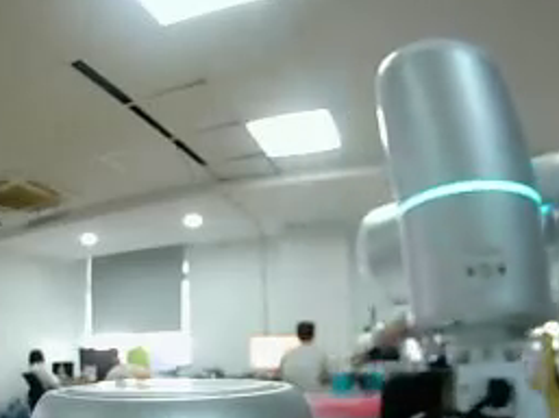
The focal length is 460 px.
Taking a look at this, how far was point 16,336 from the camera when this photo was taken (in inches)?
190.06

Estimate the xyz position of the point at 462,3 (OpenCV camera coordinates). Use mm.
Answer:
(987, -1132, 2141)

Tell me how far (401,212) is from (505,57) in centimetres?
281.8

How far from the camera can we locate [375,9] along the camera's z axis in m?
2.25

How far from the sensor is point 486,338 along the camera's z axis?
0.24m

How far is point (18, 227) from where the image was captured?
476.3 cm

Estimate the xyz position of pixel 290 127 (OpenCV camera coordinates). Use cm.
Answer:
(9.4, -61.1, 341.6)

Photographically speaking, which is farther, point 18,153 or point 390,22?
point 18,153

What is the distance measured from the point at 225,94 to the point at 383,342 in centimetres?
194.3

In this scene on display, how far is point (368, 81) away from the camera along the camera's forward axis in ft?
9.61

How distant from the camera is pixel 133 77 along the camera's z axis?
2.65 m

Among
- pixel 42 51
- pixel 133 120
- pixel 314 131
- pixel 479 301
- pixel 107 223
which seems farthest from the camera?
pixel 107 223

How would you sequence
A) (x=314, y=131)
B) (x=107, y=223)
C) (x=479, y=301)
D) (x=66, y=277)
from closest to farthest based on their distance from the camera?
(x=479, y=301) → (x=314, y=131) → (x=107, y=223) → (x=66, y=277)

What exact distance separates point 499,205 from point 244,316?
5028mm

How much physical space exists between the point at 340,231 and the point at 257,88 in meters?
2.68

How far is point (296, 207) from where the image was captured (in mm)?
4818

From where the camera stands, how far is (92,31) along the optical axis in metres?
2.18

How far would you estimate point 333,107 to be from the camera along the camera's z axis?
10.595 ft

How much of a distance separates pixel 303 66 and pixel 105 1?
121.3cm

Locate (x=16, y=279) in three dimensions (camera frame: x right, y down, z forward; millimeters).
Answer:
(-3263, 760, 5048)

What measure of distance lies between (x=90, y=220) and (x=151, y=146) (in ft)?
5.24

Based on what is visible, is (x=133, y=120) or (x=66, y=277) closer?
(x=133, y=120)

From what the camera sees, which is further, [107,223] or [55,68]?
[107,223]
